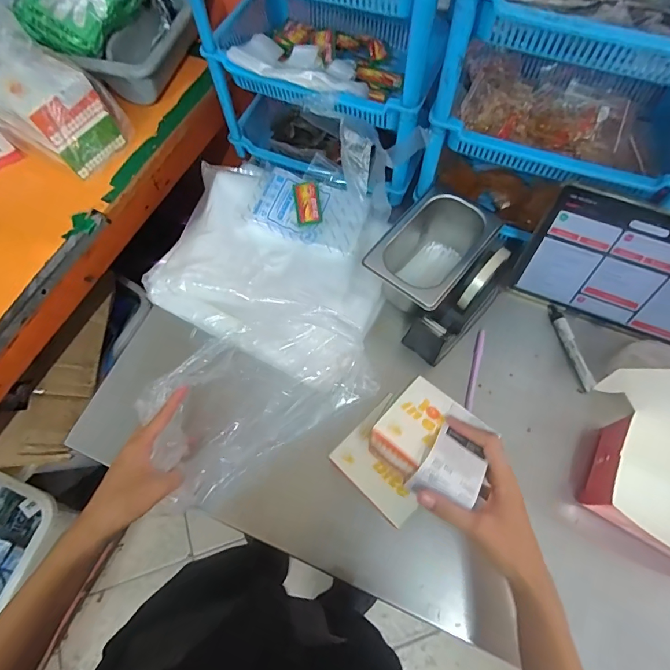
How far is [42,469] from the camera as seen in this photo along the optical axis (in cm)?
107.5

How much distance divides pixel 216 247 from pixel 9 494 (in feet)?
3.705

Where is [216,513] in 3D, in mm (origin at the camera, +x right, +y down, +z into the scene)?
(-133, 201, 464)

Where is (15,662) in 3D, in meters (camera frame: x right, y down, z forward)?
(-0.253, 0.260, 0.326)

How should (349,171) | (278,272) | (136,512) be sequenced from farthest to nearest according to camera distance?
(278,272), (349,171), (136,512)

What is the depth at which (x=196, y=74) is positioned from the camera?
31.42 inches

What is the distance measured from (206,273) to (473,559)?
0.494 m

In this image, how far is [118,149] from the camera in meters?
0.737

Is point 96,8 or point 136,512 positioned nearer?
point 136,512

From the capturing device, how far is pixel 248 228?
609 millimetres

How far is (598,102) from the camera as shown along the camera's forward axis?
51.2cm

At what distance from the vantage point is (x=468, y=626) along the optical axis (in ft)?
1.471

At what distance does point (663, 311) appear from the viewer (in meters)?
0.534

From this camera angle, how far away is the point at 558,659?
12.87 inches

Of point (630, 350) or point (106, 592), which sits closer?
point (630, 350)

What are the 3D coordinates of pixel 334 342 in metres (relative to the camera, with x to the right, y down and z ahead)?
(-0.001, 0.009, 0.485)

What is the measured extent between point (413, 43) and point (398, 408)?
38.2cm

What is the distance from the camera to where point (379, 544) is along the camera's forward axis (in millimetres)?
493

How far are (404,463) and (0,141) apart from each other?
2.751 ft

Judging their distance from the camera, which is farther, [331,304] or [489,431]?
[331,304]

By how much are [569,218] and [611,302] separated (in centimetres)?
13.9

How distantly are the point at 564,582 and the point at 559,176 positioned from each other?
1.592 ft

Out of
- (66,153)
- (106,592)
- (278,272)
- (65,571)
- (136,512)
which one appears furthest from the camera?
(106,592)
